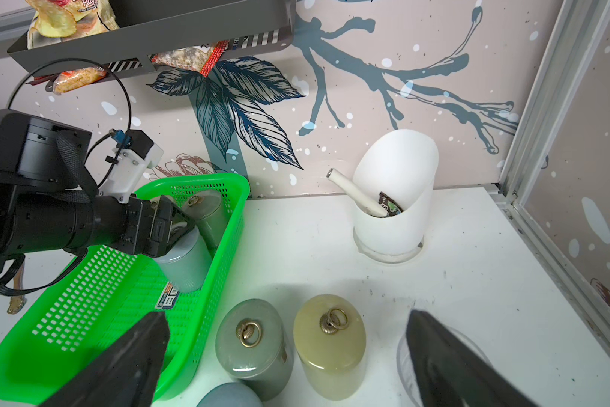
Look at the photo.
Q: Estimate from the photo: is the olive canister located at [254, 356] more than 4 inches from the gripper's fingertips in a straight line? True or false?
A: True.
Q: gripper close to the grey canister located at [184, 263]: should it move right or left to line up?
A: Left.
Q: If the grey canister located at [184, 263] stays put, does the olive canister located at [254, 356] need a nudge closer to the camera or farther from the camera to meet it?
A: Farther.
